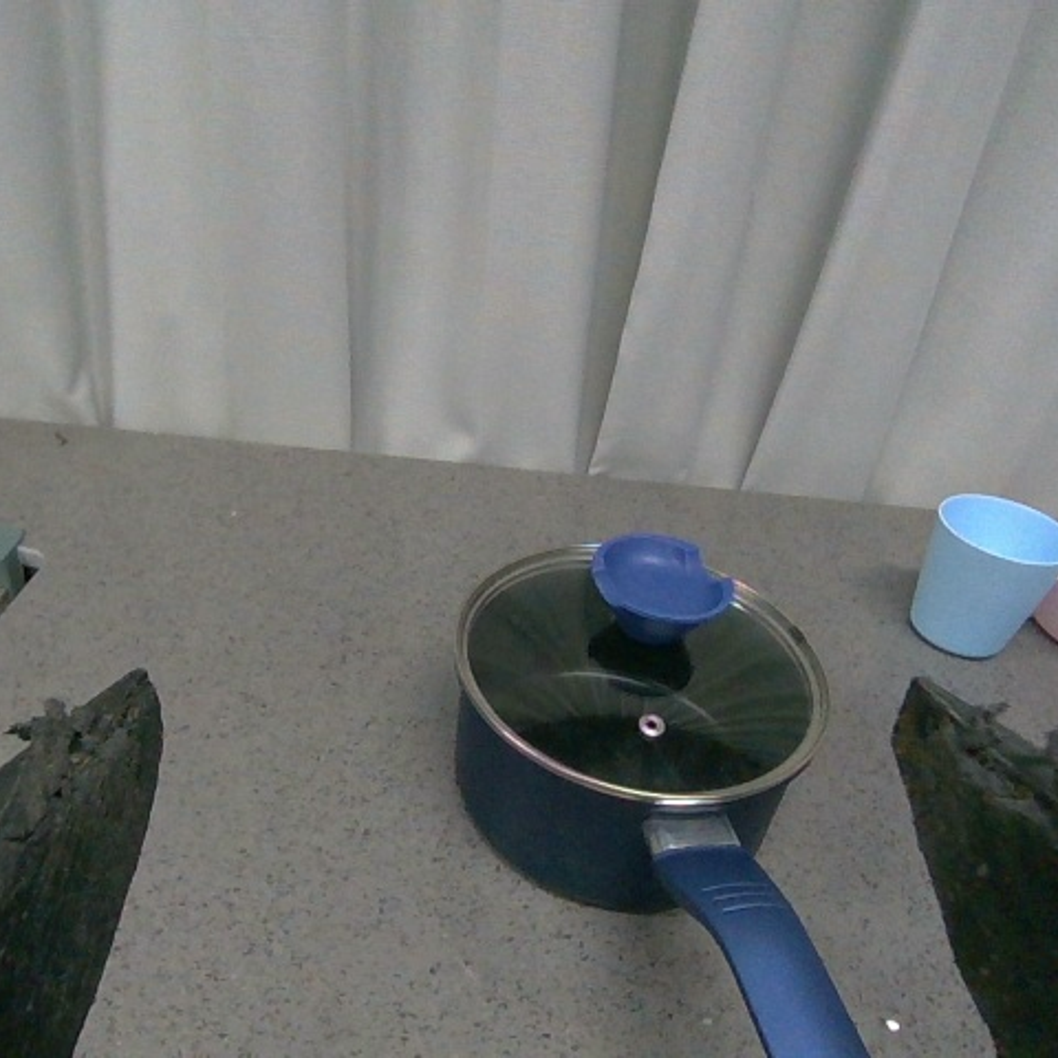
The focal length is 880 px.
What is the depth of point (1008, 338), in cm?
62.9
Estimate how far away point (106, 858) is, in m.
0.085
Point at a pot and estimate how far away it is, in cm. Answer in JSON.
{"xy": [600, 803], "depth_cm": 34.3}
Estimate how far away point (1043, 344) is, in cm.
62.6
